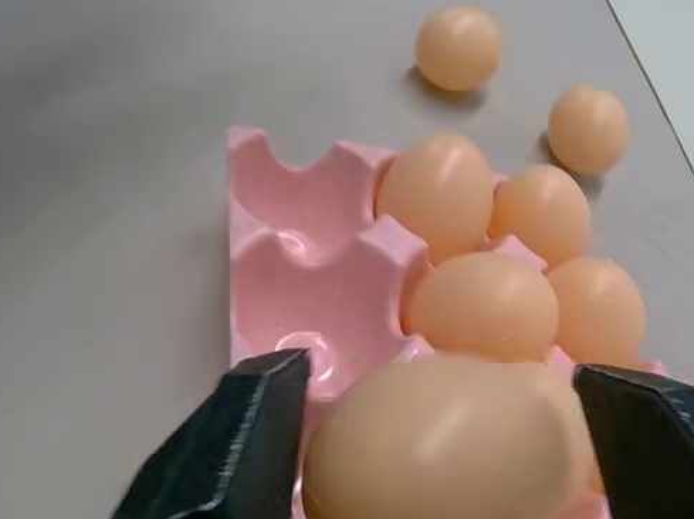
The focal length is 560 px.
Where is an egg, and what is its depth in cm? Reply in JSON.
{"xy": [434, 190], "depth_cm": 18.2}
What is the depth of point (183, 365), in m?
0.160
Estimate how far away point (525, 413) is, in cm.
9.8
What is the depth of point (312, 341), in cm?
16.8
